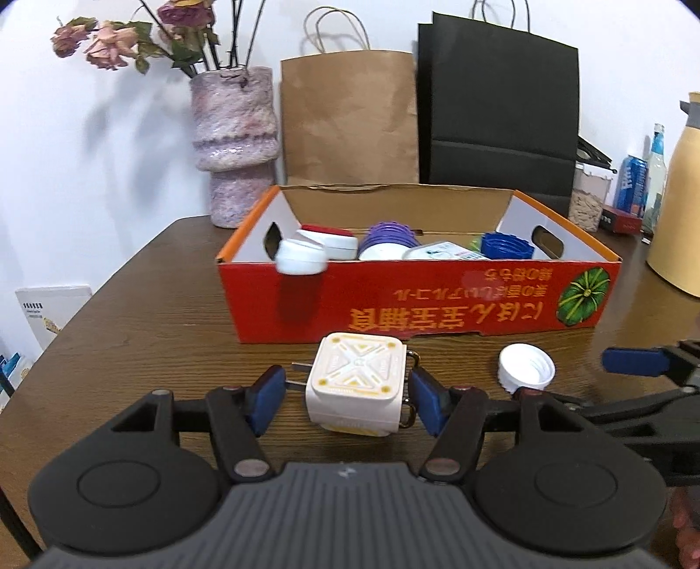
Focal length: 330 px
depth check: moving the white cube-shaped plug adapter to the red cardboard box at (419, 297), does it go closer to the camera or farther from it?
Farther.

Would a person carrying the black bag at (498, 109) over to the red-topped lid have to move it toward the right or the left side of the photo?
Left.

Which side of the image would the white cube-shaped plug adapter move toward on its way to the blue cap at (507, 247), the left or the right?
Right.

